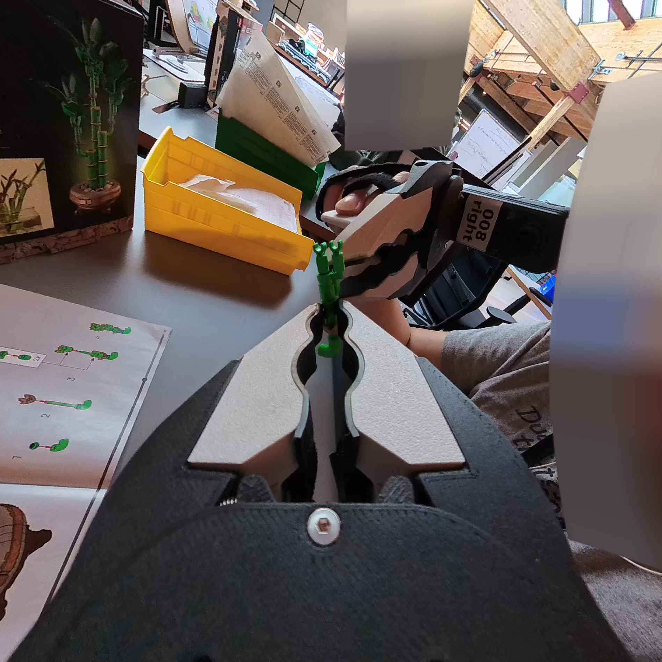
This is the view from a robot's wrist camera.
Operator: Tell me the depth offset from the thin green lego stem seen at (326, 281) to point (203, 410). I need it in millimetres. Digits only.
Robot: -57
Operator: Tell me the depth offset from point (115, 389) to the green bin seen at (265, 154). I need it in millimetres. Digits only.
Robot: 440
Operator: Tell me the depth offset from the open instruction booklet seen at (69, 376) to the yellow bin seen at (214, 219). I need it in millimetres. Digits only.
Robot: 184
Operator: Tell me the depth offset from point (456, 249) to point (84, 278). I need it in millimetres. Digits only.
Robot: -259
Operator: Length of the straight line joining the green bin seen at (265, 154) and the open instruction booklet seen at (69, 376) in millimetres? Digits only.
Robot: 689
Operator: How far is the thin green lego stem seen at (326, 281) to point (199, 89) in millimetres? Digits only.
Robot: 1092
